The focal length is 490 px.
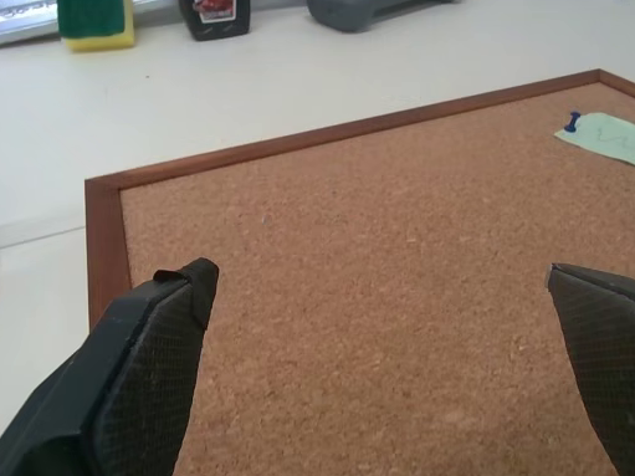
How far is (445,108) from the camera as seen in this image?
34.4 cm

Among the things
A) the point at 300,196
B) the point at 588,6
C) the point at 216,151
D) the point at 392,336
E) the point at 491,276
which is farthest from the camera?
the point at 588,6

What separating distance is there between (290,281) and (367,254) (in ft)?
0.126

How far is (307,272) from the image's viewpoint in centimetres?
22.2

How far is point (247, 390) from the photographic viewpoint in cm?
17.7

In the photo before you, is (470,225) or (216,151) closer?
(470,225)

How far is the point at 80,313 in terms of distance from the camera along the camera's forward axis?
0.223m

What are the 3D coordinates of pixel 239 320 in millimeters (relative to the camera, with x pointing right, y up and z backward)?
(-32, -34, -203)

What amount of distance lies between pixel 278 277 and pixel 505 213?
0.394 feet

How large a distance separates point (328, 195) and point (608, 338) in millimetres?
200

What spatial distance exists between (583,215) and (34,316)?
0.266m

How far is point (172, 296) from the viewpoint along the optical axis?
84 millimetres

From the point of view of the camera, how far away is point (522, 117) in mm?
331

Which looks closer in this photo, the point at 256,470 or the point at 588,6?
the point at 256,470

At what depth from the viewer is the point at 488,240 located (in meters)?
0.231

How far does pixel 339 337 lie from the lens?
0.192 metres

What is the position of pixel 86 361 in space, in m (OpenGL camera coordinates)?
(-0.031, -0.017, -0.067)

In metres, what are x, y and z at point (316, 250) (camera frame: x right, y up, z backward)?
(0.000, -0.006, -0.234)

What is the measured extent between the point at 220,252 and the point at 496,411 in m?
0.140

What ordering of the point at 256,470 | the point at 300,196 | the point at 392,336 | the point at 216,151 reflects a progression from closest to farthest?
1. the point at 256,470
2. the point at 392,336
3. the point at 300,196
4. the point at 216,151

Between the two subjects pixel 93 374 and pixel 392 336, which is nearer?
pixel 93 374

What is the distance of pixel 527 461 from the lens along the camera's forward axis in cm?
14.9
